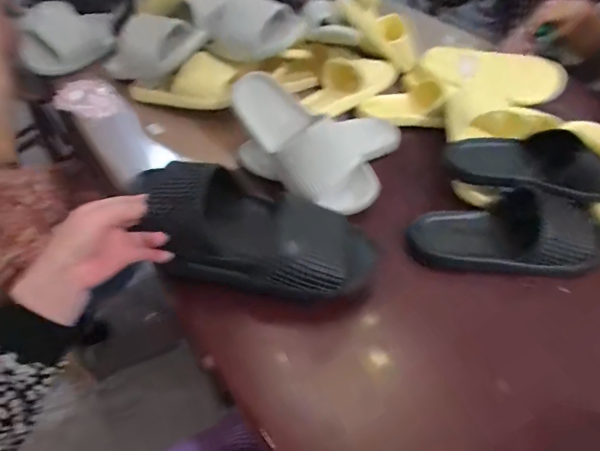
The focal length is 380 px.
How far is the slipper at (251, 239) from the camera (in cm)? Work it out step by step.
Edge pixels: (132, 193), (368, 239)
Physical span parallel to the image plane ≈ 29.1 cm
Span in the image = √((368 - 132)² + (239 - 193)²) = 240 px
Depth = focal length · physical span / span in the image = 380 · 29.1 / 240 = 46.1 cm
